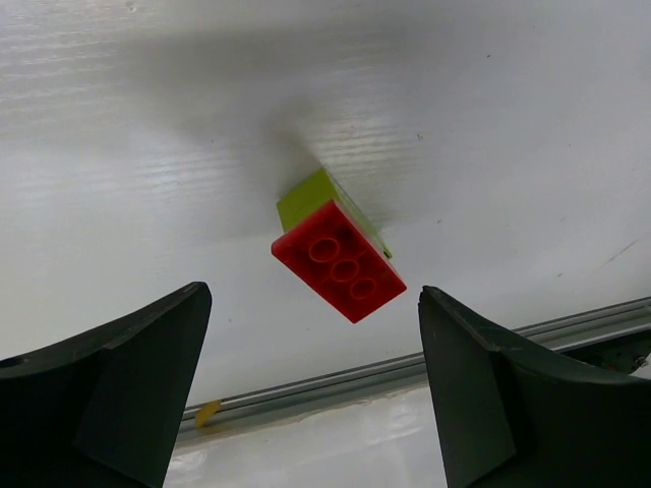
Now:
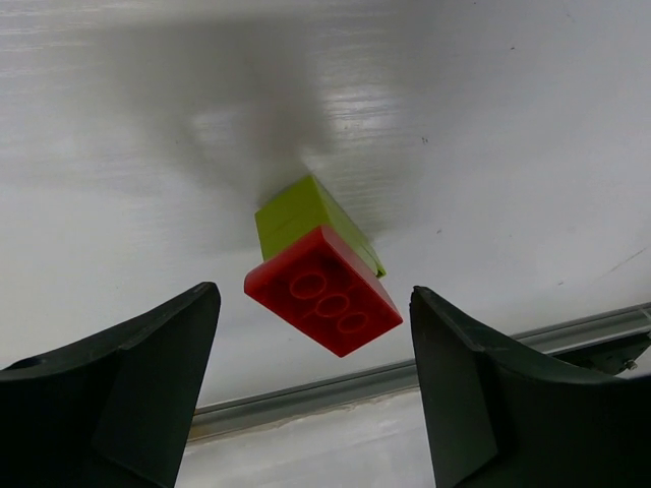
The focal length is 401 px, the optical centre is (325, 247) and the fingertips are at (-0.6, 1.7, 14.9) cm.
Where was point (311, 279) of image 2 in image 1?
[326, 244]
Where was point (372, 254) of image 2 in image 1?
[380, 239]
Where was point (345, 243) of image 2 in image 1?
[355, 219]
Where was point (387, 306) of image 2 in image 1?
[391, 271]
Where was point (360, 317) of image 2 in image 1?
[369, 283]
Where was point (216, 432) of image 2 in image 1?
[239, 425]
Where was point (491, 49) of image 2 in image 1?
[472, 58]
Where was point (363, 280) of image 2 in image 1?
[370, 246]
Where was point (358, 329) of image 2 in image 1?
[368, 296]
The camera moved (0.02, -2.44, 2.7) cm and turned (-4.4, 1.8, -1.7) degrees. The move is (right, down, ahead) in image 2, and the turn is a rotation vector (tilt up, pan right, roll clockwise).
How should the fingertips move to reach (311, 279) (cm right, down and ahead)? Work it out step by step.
Same point in image 1: (326, 244)
Lens distortion: small
With the camera's turn undone = (326, 244) rotated by (4.4, -1.8, 1.7) degrees = (314, 213)
Shift in y = 213 - 279 = -66 px
Pixels from centre = 213 - 247 = -34 px
Depth = (focal length * move down - pixels from centre * move ahead) / shift = (401 * (-2.44) - (-34) * 2.7) / (-66) = (-978.44 - (-91.8)) / (-66) = -886.64 / (-66) = 13.4 cm
Right of the camera = (x - centre x) * depth / focal length = (311 - 325) * 13.4 / 401 = -0.5 cm
Down from the camera = (y - centre y) * depth / focal length = (279 - 247) * 13.4 / 401 = 1.1 cm
Offset = (right, down, depth) - fingertips = (-0.5, 1.1, 13.4) - (-0.6, 1.7, 14.9) = (0.1, -0.6, -1.5) cm
Would the fingertips close on that exact spot? maybe
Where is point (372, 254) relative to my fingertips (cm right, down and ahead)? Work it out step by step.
Same point in image 1: (380, 239)
Lens distortion: small
With the camera's turn undone = (380, 239) rotated by (4.4, -1.8, 1.7) degrees = (368, 210)
Shift in y = 210 - 254 = -44 px
Pixels from centre = 210 - 247 = -37 px
Depth = (focal length * move down - pixels from centre * move ahead) / shift = (401 * (-2.44) - (-37) * 2.7) / (-44) = (-978.44 - (-99.9)) / (-44) = -878.54 / (-44) = 20.0 cm
Right of the camera = (x - centre x) * depth / focal length = (372 - 325) * 20.0 / 401 = 2.3 cm
Down from the camera = (y - centre y) * depth / focal length = (254 - 247) * 20.0 / 401 = 0.3 cm
Offset = (right, down, depth) - fingertips = (2.3, 0.3, 20.0) - (-0.6, 1.7, 14.9) = (2.9, -1.4, 5.1) cm
Would the fingertips close on that exact spot? no
